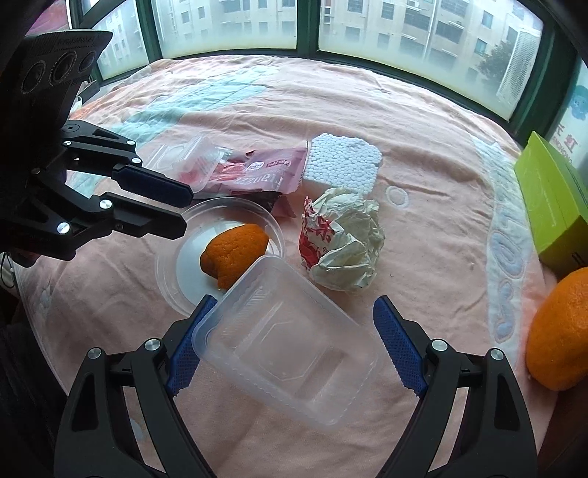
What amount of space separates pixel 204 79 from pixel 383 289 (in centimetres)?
52.5

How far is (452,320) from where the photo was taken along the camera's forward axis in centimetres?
13.1

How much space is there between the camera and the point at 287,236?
171 millimetres

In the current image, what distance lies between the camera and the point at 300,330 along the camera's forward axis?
130 mm

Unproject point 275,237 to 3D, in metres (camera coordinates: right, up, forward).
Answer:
(-0.015, 0.000, 0.171)

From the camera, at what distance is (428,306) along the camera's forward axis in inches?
5.46

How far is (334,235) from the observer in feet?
0.384

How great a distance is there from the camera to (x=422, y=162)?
218 mm

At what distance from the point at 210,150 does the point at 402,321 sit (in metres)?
0.197

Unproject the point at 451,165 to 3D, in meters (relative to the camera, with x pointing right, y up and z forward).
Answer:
(0.186, 0.086, 0.214)

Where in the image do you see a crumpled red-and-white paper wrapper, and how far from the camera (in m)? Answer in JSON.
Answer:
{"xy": [342, 250], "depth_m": 0.112}

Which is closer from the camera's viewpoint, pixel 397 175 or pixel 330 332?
pixel 330 332

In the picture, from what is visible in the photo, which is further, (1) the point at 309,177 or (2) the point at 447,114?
(2) the point at 447,114

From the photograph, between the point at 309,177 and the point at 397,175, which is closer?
the point at 309,177

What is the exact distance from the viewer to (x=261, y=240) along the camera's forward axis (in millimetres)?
148

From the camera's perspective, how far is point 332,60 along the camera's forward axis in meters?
0.431

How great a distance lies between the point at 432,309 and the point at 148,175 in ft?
0.710

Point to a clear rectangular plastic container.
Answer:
[287, 338]

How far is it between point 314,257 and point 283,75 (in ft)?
1.329
